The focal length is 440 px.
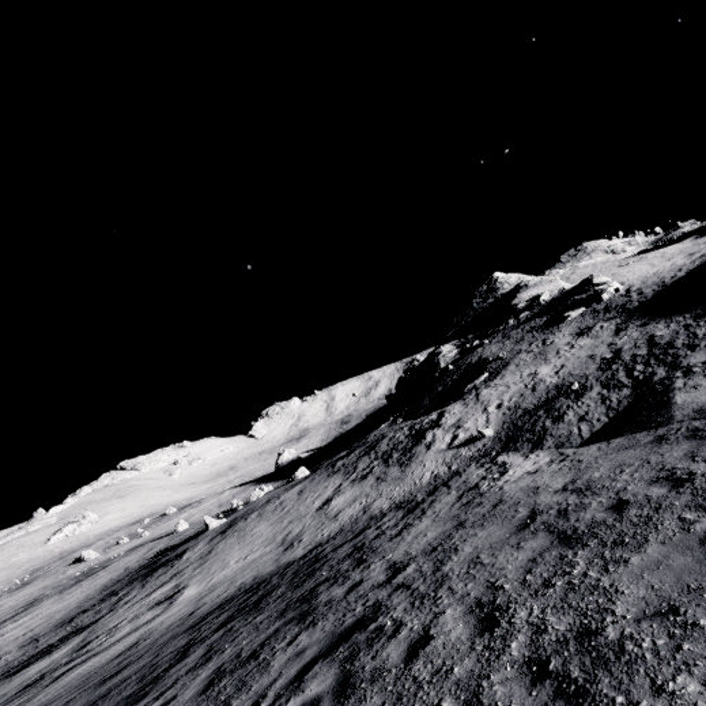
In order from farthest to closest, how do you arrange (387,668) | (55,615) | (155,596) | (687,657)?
(55,615) > (155,596) > (387,668) > (687,657)

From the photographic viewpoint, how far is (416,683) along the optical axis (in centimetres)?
493

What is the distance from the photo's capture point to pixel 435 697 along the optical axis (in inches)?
178

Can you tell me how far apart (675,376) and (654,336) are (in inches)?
268

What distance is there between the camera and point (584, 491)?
854 cm

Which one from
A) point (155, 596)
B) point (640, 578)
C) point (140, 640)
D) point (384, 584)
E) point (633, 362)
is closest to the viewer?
point (640, 578)

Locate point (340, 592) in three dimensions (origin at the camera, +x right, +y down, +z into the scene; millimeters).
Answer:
(-247, 5459, 9668)

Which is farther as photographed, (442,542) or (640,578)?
(442,542)

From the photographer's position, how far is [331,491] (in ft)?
81.9

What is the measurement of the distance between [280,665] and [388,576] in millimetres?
2820

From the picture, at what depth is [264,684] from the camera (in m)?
6.91

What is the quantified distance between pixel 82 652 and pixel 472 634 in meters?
20.1

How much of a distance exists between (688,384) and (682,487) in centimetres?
860

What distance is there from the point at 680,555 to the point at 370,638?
4.57 metres

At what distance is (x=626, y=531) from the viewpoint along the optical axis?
6037 millimetres

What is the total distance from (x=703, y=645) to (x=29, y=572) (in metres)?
92.6

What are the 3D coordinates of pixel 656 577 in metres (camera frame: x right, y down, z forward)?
(3.48, 2.59, 4.64)

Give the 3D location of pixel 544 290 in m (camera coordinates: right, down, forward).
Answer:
(25.10, -7.91, 55.29)

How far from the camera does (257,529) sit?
24.9 meters

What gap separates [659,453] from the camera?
8.72 metres

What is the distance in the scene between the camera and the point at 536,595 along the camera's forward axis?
5.56m

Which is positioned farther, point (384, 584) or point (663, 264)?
point (663, 264)
